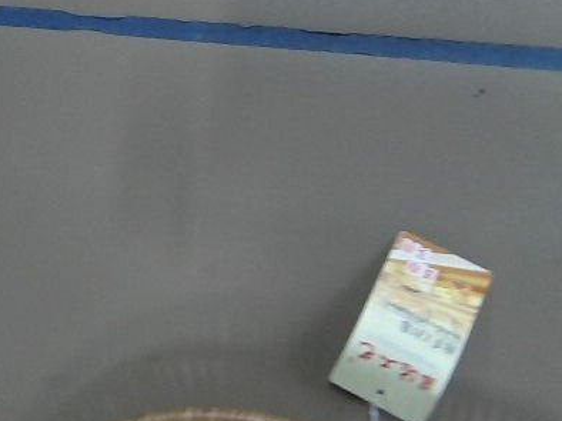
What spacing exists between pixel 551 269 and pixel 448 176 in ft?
0.188

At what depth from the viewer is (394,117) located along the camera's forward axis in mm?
301

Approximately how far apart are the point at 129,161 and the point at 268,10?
0.319ft

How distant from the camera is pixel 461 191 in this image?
0.297 m

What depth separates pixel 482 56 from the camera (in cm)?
29.9

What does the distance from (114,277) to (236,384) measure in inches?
2.93

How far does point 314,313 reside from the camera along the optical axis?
11.81 inches

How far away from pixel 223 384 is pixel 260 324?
0.032 m

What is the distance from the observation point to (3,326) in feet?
1.020

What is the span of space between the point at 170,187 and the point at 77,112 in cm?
6.0

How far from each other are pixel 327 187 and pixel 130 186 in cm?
9.2

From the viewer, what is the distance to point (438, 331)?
11.33 inches

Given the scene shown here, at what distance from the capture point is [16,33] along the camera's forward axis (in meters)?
0.315

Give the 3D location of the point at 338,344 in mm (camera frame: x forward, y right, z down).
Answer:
(298, 25, 59)

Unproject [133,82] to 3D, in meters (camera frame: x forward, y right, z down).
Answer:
(0.310, -0.071, -0.062)

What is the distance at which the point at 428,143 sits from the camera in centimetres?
29.9

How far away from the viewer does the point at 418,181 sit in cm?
29.9

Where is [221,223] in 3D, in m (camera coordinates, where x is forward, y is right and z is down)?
(0.305, -0.027, 0.006)
